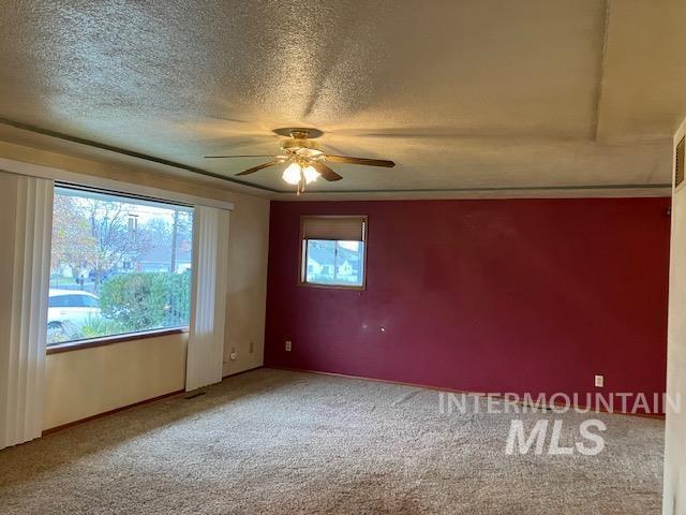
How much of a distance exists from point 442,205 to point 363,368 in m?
2.11

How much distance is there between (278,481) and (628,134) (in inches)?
114

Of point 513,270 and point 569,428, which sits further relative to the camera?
point 513,270

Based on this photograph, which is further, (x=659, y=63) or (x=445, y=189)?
(x=445, y=189)

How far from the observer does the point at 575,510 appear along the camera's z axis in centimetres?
300

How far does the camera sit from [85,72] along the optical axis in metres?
2.15

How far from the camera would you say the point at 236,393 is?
5.24 m

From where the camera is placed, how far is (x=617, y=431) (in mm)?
4418

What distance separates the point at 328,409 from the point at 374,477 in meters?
1.52

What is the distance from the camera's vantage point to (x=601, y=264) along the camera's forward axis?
5.08m

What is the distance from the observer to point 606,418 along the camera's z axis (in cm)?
479

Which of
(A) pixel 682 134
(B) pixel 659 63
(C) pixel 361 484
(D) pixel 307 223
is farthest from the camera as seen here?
(D) pixel 307 223

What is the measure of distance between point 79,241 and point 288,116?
97.6 inches

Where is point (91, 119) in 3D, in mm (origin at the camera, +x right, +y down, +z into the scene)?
(-1427, -782, 2918)

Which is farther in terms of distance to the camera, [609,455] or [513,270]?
[513,270]

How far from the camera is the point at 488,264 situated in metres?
5.51

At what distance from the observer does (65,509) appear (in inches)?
110

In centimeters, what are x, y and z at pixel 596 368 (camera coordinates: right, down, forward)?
(251, 110, 510)

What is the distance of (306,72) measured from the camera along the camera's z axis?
207 centimetres

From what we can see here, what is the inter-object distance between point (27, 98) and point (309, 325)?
4320 mm

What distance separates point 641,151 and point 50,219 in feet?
13.5

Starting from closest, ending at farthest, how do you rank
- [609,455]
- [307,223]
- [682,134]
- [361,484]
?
[682,134]
[361,484]
[609,455]
[307,223]

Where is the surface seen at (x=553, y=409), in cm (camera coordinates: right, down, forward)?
(207, 149, 505)
